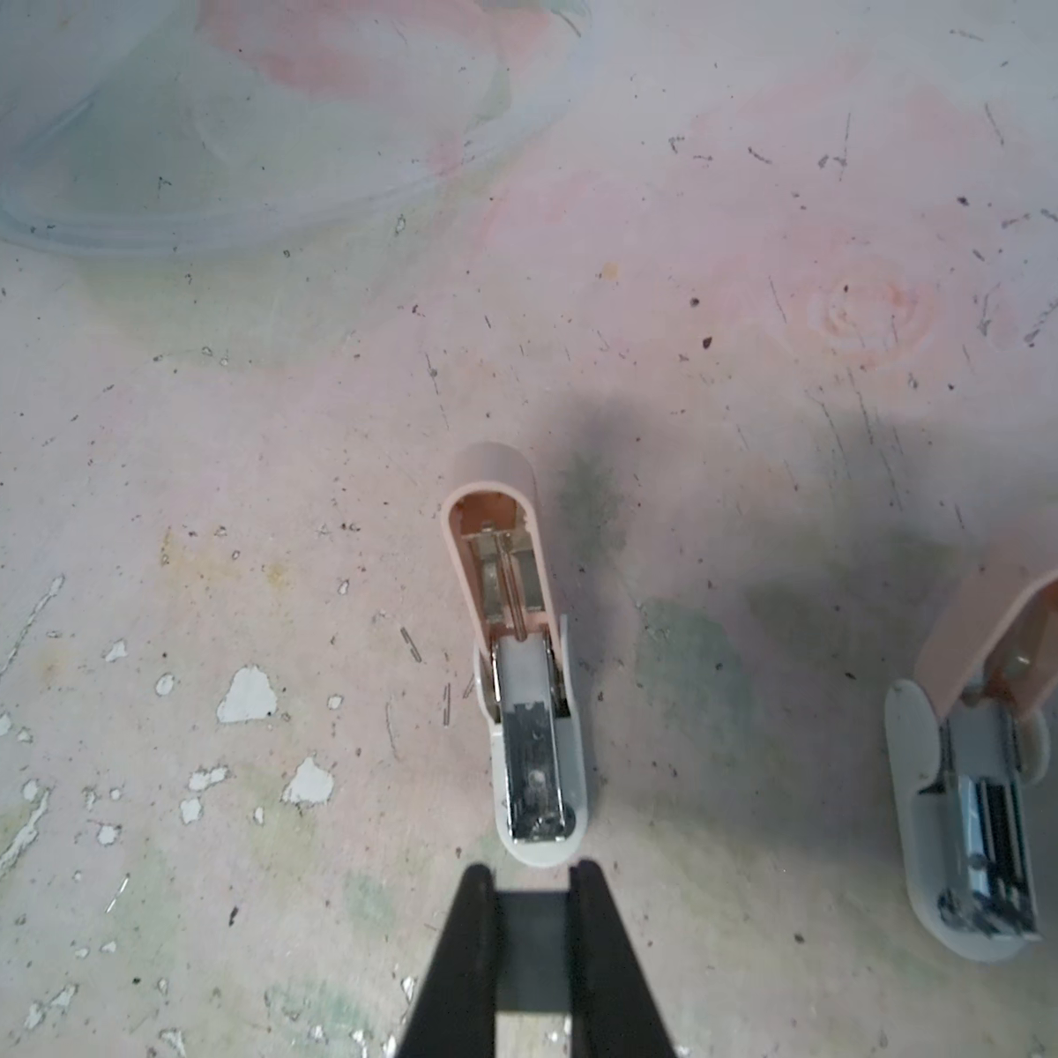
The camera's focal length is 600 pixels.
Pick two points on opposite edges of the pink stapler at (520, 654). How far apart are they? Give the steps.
Real size ≈ 2.8 cm
Edges: (474, 662), (569, 646)
Size in pixels = sqrt((569 - 474)^2 + (662 - 646)^2) = 96 px
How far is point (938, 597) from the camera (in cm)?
17.8
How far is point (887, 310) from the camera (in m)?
0.199
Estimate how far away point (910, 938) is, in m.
0.162
